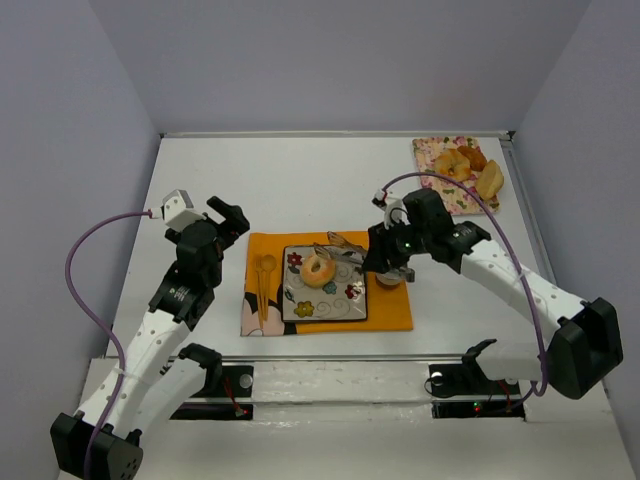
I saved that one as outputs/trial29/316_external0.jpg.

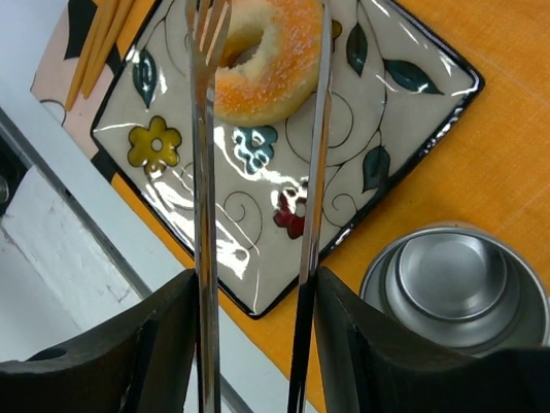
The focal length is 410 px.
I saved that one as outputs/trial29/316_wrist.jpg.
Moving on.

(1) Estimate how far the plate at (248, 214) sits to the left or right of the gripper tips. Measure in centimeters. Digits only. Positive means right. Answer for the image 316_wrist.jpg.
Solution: -1.0
